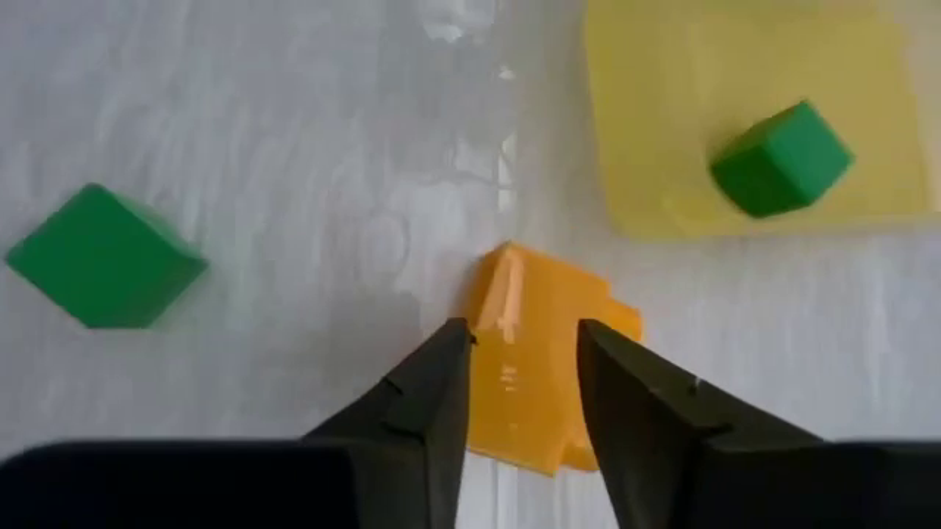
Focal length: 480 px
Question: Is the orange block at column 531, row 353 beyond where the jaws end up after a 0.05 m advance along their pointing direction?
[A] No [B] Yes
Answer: [A] No

